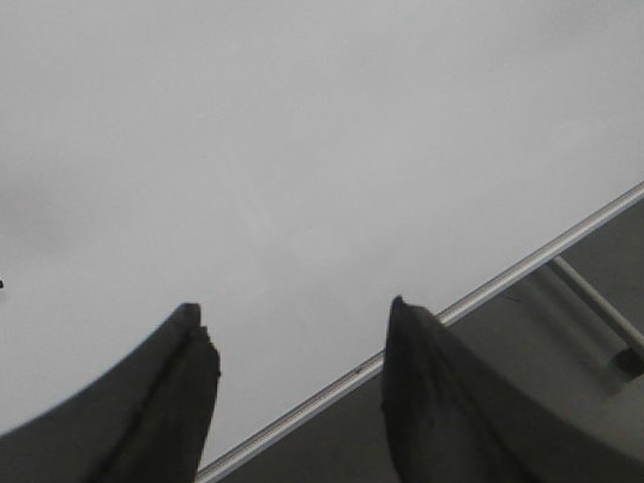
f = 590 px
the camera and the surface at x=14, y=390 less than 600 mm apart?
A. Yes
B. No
A.
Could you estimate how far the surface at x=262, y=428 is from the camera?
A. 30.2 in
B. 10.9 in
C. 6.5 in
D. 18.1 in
D.
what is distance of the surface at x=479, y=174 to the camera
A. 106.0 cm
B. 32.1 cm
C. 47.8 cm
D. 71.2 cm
C.
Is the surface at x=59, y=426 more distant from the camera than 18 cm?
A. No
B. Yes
A.
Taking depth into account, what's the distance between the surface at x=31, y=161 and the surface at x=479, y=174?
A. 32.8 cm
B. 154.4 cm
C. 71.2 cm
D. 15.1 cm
A.
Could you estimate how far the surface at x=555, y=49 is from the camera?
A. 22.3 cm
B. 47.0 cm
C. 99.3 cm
B.
